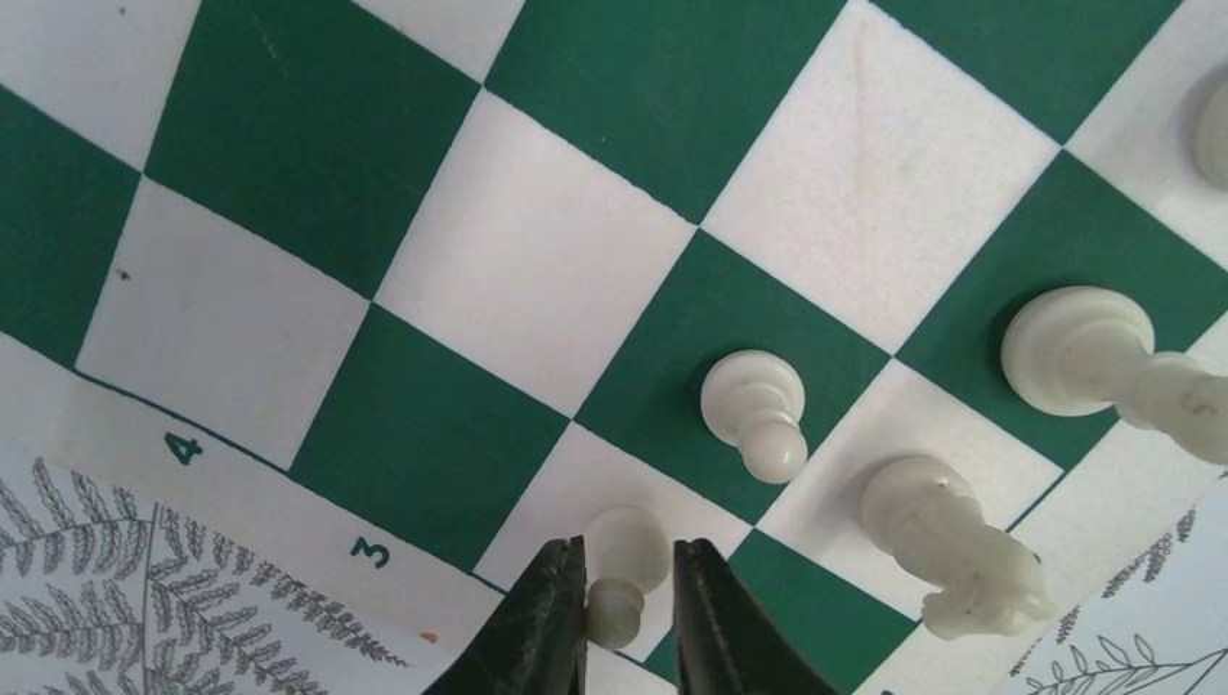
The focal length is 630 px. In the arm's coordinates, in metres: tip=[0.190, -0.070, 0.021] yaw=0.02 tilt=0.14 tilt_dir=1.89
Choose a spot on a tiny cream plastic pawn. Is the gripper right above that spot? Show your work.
Tiny cream plastic pawn: at (624, 582)
Where the gripper would land: (628, 572)
Error right in the image ≈ 0.000 m
Error up in the image ≈ -0.001 m
Image right, in the arm's axes = (cos(yaw), sin(yaw)) = (cos(0.02), sin(0.02)) = (1.000, 0.020)
Image up, in the arm's axes = (-sin(yaw), cos(yaw)) = (-0.020, 1.000)
Move = error right · image right + error up · image up = 0.000 · (1.000, 0.020) + (-0.001) · (-0.020, 1.000) = (0.000, -0.001) m
Target = tip + move = (0.190, -0.070) + (0.000, -0.001) = (0.190, -0.071) m
Length of the move = √(0.000² + (-0.001)²) = 0.001 m
Lined up (within 0.02 m)? 0.001 < 0.02, so yes
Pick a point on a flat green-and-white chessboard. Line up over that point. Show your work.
Flat green-and-white chessboard: at (507, 261)
Where the gripper would land: (628, 572)
Error right in the image ≈ -0.018 m
Error up in the image ≈ 0.045 m
Image right, in the arm's axes = (cos(yaw), sin(yaw)) = (cos(0.02), sin(0.02)) = (1.000, 0.020)
Image up, in the arm's axes = (-sin(yaw), cos(yaw)) = (-0.020, 1.000)
Move = error right · image right + error up · image up = -0.018 · (1.000, 0.020) + 0.045 · (-0.020, 1.000) = (-0.019, 0.045) m
Target = tip + move = (0.190, -0.070) + (-0.019, 0.045) = (0.171, -0.025) m
Length of the move = √((-0.019)² + 0.045²) = 0.049 m
Lined up before moving (within 0.02 m)? 0.049 ≥ 0.02, so no
